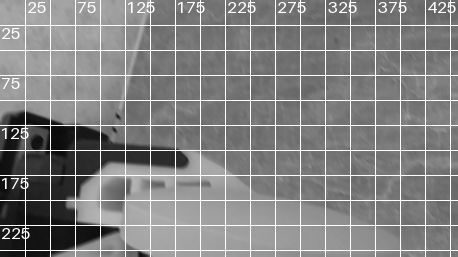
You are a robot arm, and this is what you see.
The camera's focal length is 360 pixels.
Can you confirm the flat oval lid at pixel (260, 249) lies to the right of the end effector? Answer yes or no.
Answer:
Yes
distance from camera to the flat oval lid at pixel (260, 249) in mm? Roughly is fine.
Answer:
About 57 mm
